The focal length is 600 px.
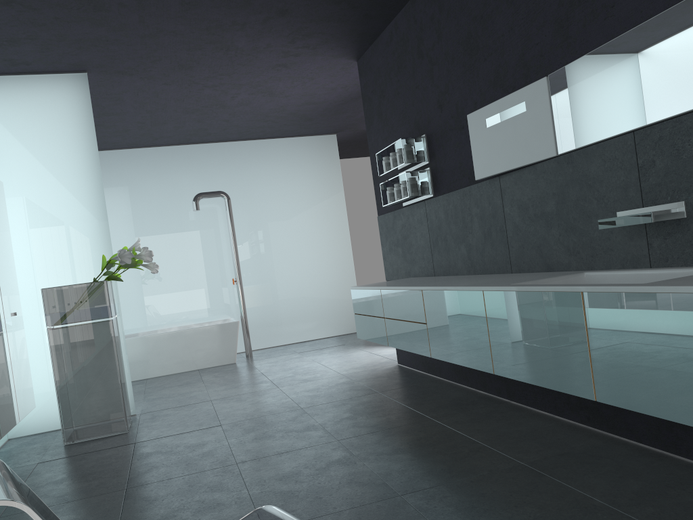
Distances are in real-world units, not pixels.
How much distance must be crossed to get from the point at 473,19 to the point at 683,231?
2.57 meters

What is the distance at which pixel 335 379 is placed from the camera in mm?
7069

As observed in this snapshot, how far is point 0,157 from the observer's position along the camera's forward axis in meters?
6.25

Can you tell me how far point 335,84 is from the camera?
8259 millimetres

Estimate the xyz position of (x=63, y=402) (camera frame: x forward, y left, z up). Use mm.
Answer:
(5655, 2669, -1219)

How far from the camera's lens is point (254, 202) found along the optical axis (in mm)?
10854

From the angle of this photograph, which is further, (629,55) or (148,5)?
(148,5)

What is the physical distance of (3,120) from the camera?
6269mm

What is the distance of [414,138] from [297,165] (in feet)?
18.1

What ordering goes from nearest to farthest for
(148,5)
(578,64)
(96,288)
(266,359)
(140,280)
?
(578,64) → (148,5) → (96,288) → (266,359) → (140,280)

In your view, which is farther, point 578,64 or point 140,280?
point 140,280

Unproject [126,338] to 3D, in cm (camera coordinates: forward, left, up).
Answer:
(907, 333, -99)

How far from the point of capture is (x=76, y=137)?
255 inches

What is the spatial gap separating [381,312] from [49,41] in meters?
4.03

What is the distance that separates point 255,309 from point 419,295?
6525 millimetres

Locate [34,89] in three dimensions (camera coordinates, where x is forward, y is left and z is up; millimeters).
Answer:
(6365, 3313, 1944)

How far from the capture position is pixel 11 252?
5757 millimetres

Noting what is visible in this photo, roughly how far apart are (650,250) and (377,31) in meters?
4.24

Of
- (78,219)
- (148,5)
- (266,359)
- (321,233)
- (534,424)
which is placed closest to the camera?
(534,424)

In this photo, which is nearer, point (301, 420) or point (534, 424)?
point (534, 424)

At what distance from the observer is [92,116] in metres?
6.53

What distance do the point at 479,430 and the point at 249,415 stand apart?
7.95 ft

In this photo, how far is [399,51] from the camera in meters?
6.21
